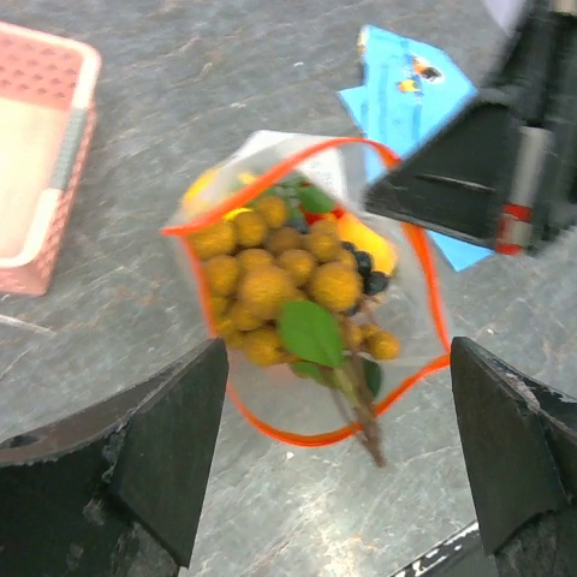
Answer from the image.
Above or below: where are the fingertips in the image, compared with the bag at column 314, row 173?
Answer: Below
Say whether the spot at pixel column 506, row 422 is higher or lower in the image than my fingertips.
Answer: Lower
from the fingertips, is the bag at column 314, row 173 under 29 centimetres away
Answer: Yes
